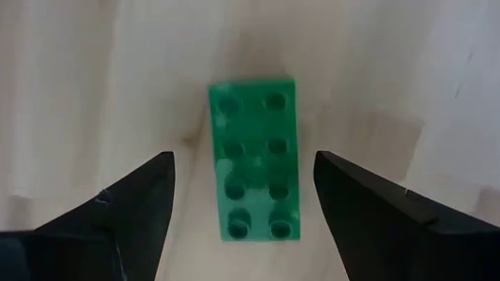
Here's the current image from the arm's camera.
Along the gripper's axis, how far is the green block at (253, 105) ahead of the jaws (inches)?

0.5

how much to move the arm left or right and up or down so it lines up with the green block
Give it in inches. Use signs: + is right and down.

(+0.0, -0.7)

